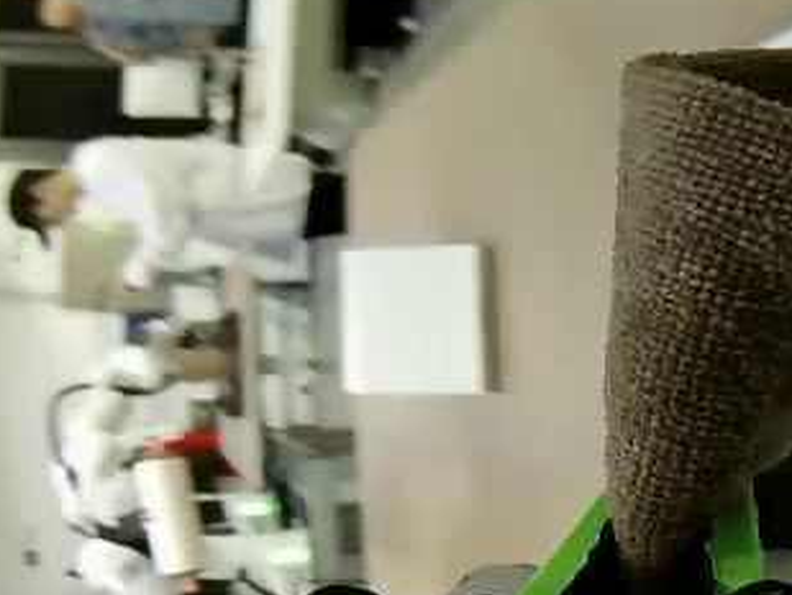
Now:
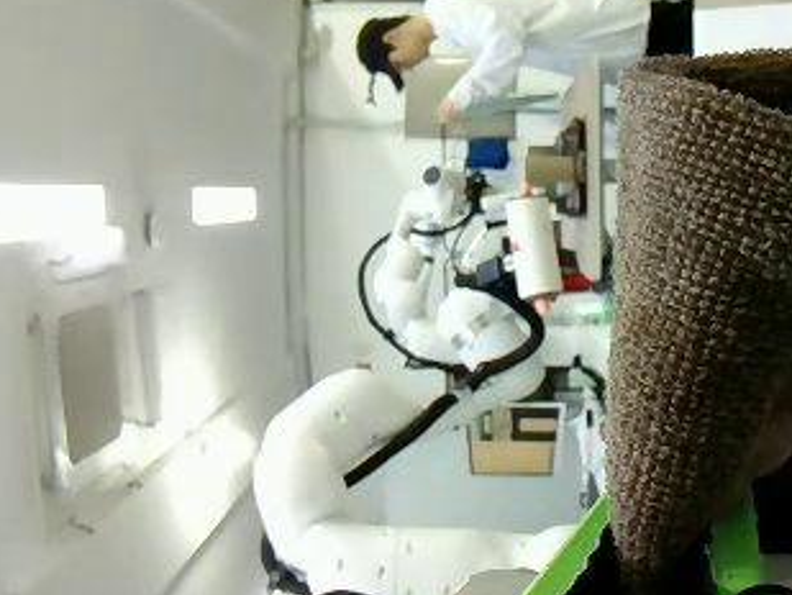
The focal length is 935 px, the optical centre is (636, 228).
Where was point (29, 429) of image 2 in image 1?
out of view
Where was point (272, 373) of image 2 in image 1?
out of view
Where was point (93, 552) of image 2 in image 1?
out of view
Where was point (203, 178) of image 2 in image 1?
out of view
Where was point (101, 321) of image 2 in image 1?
out of view
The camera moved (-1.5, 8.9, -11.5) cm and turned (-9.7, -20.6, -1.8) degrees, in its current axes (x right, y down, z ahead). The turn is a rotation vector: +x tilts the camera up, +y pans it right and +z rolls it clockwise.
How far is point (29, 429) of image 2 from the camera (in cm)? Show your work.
In image 1: out of view, so can't triangulate
Depth by eye ≈ 238.6 cm
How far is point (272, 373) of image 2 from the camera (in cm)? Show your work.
In image 1: out of view, so can't triangulate
Depth by eye ≈ 510.0 cm
